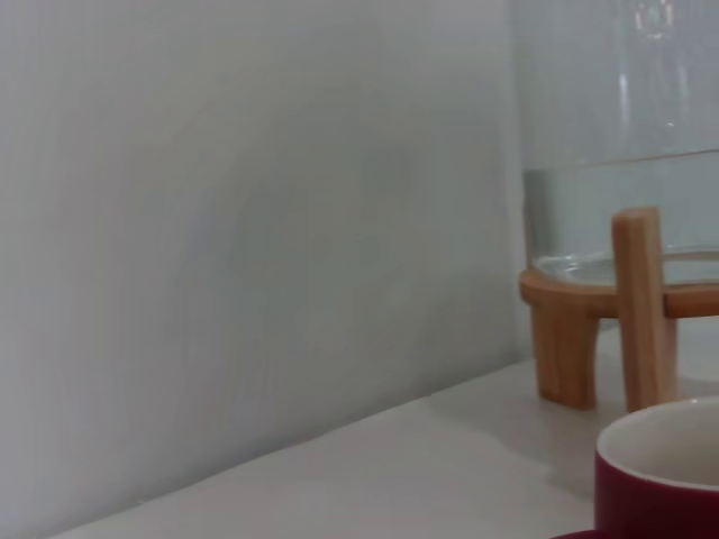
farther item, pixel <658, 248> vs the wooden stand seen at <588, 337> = wooden stand seen at <588, 337>
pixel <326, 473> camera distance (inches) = 16.3
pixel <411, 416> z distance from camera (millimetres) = 487
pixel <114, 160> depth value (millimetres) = 398
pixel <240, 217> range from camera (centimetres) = 44.3
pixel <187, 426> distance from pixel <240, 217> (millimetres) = 138
